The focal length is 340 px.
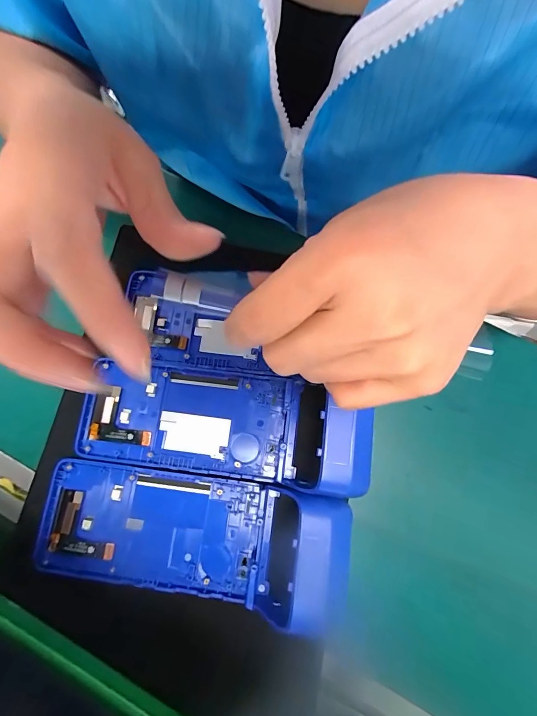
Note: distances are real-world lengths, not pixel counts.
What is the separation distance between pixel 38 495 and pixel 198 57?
315 mm

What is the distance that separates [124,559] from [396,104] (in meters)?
0.34

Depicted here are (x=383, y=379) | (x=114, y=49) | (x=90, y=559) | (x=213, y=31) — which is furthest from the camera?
(x=90, y=559)

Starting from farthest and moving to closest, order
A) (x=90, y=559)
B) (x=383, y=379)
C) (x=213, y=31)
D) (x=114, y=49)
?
(x=90, y=559) → (x=114, y=49) → (x=213, y=31) → (x=383, y=379)

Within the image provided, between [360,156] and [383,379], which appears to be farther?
[360,156]

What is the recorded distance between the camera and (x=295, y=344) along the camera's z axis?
5.08 inches

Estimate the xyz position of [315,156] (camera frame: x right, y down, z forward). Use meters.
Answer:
(0.027, -0.118, 0.201)

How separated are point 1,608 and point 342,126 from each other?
31.6 centimetres

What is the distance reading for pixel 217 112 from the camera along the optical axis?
19.9 centimetres

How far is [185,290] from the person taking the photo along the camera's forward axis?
0.14m

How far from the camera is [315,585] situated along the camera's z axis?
0.681ft

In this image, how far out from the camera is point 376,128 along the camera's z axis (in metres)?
0.19

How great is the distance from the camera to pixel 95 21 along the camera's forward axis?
0.19 meters

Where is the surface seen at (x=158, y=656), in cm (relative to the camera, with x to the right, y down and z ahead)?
(-9.0, 24.3, 28.1)

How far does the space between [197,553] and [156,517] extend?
0.04m

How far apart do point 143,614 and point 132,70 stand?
1.331ft

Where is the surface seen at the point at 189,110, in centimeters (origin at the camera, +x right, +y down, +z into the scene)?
(-4.7, -14.8, 20.6)

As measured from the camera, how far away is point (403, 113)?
0.604 feet

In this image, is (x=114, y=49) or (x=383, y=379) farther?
(x=114, y=49)

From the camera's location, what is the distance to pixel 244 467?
0.876 ft

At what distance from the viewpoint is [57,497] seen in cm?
26.6

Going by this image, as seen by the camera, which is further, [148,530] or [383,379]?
[148,530]

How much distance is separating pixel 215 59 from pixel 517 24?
14.0cm
